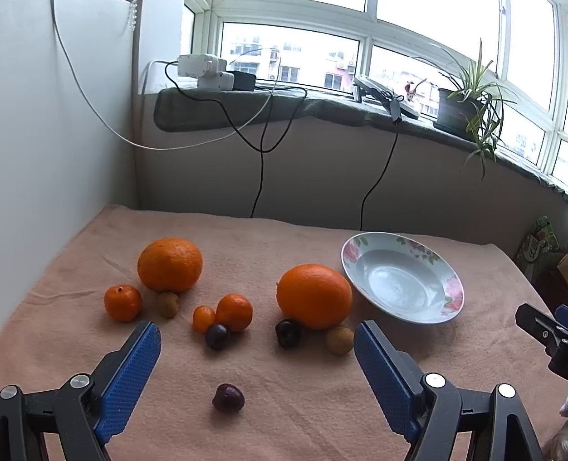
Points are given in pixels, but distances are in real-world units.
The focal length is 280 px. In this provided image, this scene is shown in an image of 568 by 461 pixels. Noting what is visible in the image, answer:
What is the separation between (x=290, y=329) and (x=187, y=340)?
9.8 centimetres

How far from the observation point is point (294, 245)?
1.310ft

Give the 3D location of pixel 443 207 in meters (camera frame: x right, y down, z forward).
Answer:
(0.404, -0.063, 0.620)

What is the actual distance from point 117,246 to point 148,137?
0.276 metres

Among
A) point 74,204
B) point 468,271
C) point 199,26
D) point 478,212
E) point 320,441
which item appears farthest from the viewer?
point 199,26

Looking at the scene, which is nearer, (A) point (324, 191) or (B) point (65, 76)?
(B) point (65, 76)

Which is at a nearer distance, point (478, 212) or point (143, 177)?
point (143, 177)

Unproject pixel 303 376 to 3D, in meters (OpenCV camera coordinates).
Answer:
(0.020, 0.127, 0.220)

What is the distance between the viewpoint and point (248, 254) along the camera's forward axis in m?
0.364

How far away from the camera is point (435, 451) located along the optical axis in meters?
0.042

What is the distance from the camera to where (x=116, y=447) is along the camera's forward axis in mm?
129

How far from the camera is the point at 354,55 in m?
1.118

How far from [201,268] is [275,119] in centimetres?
33.7

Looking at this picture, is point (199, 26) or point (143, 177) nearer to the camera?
point (143, 177)

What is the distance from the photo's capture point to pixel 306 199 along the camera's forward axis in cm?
57.9

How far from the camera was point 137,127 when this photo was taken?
0.488 meters

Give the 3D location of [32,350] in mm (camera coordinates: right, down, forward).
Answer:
(-242, 114, 168)

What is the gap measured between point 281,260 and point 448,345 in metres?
0.241

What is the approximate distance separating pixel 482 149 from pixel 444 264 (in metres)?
0.308

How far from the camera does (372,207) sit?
0.602 meters

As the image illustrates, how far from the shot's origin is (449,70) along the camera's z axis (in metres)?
1.081

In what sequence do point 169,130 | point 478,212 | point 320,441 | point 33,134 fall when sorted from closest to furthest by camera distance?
point 320,441, point 33,134, point 169,130, point 478,212

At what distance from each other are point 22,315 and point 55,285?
0.062 m
